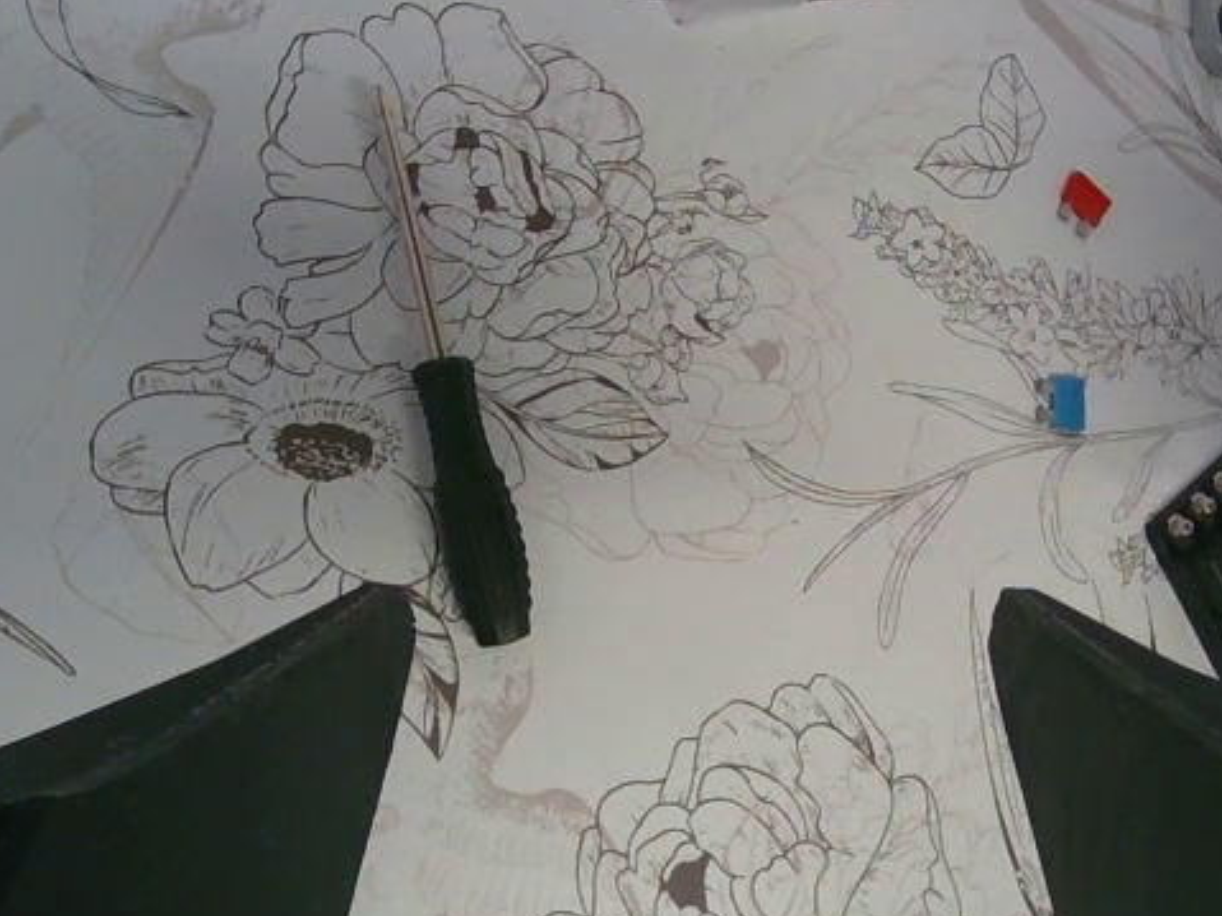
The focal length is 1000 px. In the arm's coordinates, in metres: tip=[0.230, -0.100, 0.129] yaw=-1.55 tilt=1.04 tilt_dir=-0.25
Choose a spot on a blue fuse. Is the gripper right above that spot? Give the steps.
Blue fuse: pixel (1062, 391)
Going straight down, the gripper lands at: (501, 601)
Offset right in the picture ≈ 0.199 m
Offset up in the picture ≈ 0.072 m
Picture right, in the arm's axes = (cos(yaw), sin(yaw)) = (cos(-1.55), sin(-1.55)) = (0.021, -1.000)
Picture up, in the arm's axes = (-sin(yaw), cos(yaw)) = (1.000, 0.021)
Move = offset right · picture right + offset up · picture up = 0.199 · (0.021, -1.000) + 0.072 · (1.000, 0.021) = (0.076, -0.197) m
New position = tip + move = (0.230, -0.100) + (0.076, -0.197) = (0.306, -0.297) m
Length of the move = √(0.076² + (-0.197)²) = 0.211 m
Lined up (within 0.02 m)? 0.211 ≥ 0.02, so no
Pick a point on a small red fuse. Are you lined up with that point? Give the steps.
Small red fuse: pixel (1085, 202)
Going straight down, the gripper lands at: (501, 601)
Offset right in the picture ≈ 0.212 m
Offset up in the picture ≈ 0.142 m
Picture right, in the arm's axes = (cos(yaw), sin(yaw)) = (cos(-1.55), sin(-1.55)) = (0.021, -1.000)
Picture up, in the arm's axes = (-sin(yaw), cos(yaw)) = (1.000, 0.021)
Move = offset right · picture right + offset up · picture up = 0.212 · (0.021, -1.000) + 0.142 · (1.000, 0.021) = (0.146, -0.209) m
New position = tip + move = (0.230, -0.100) + (0.146, -0.209) = (0.376, -0.309) m
Length of the move = √(0.146² + (-0.209)²) = 0.255 m
Lined up (within 0.02 m)? 0.255 ≥ 0.02, so no
